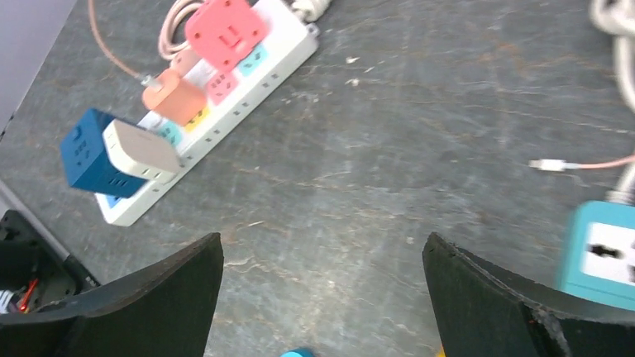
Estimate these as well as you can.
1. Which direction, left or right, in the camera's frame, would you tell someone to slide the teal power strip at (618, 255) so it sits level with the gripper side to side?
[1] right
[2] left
2
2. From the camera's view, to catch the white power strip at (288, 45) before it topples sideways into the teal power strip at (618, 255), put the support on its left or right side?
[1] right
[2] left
1
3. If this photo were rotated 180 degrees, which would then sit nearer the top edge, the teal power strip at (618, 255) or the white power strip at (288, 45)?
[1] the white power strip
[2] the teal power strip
2
